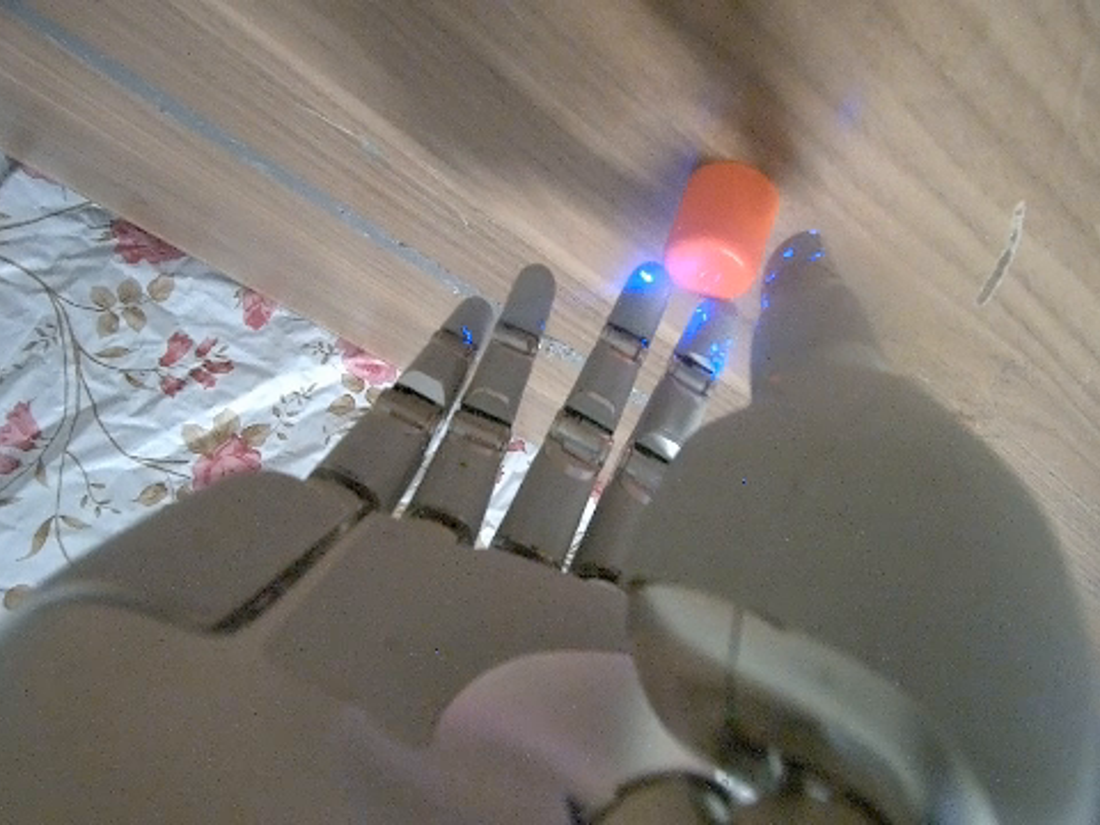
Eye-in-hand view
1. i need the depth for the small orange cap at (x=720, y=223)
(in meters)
It's about 0.126 m away.
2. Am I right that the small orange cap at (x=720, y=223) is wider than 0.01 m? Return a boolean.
True
